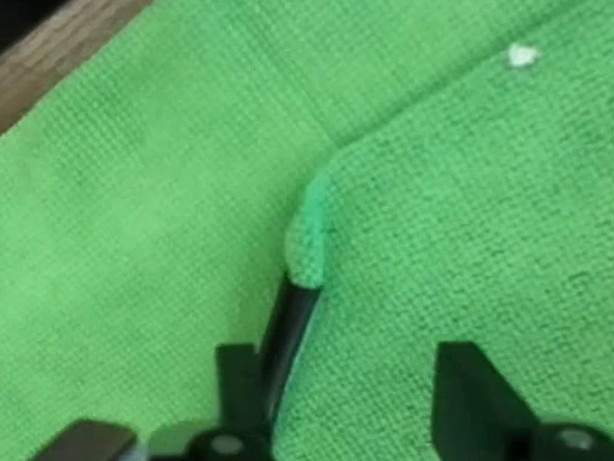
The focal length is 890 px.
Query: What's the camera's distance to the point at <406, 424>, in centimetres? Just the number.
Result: 23.1
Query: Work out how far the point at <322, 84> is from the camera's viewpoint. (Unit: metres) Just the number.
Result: 0.216
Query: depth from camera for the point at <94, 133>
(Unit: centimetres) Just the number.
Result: 22.6
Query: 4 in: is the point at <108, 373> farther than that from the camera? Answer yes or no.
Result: Yes
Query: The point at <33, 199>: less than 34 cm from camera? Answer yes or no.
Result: Yes
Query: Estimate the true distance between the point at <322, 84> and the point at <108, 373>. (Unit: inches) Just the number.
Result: 3.8
